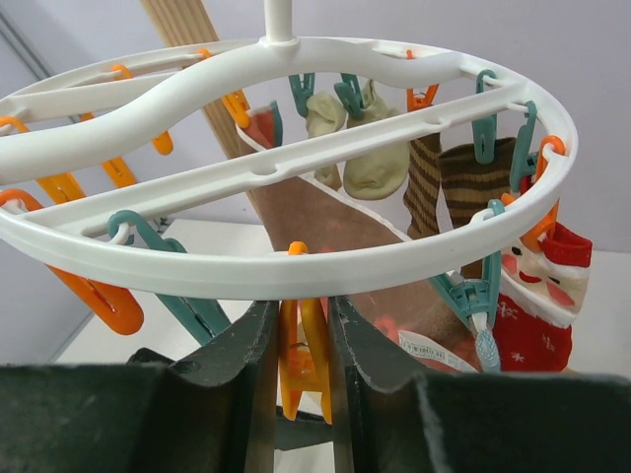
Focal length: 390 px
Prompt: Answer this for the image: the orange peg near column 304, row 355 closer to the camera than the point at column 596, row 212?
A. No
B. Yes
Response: B

